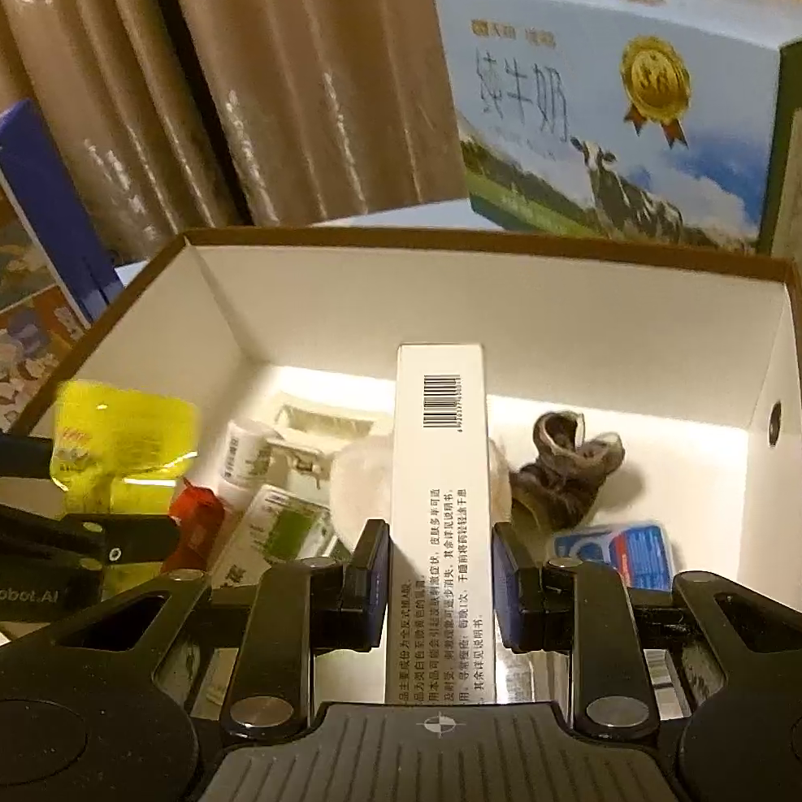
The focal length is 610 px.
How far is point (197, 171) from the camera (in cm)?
135.6
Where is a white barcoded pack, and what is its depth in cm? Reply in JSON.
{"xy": [442, 608], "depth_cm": 12.5}
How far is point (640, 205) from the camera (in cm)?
33.4
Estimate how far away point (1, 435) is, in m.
0.217
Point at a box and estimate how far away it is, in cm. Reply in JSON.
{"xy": [627, 97], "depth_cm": 29.2}
